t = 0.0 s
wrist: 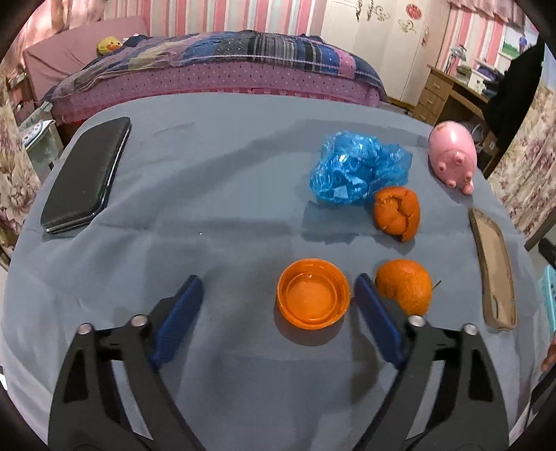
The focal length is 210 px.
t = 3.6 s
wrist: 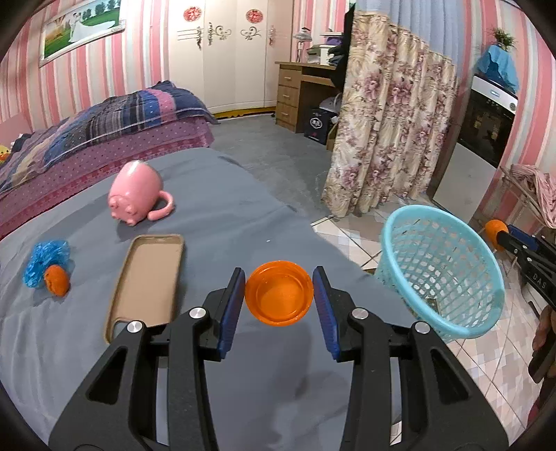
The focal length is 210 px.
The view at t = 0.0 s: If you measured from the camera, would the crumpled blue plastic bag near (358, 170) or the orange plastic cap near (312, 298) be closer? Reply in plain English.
The orange plastic cap sits closer.
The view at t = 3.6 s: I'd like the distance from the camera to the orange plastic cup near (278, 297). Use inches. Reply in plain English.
4.5 inches from the camera.
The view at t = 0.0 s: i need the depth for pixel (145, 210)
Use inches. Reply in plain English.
Roughly 5.2 inches.
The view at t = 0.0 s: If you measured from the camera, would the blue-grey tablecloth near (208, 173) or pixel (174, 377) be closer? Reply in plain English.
That would be pixel (174, 377).
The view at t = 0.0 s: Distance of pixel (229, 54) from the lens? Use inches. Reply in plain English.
Its depth is about 29.7 inches.
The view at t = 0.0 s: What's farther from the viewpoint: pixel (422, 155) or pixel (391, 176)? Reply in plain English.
Pixel (422, 155) is deeper.
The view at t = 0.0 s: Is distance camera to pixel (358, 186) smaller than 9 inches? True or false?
true
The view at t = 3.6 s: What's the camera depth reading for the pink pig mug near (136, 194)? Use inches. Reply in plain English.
Around 9.6 inches.
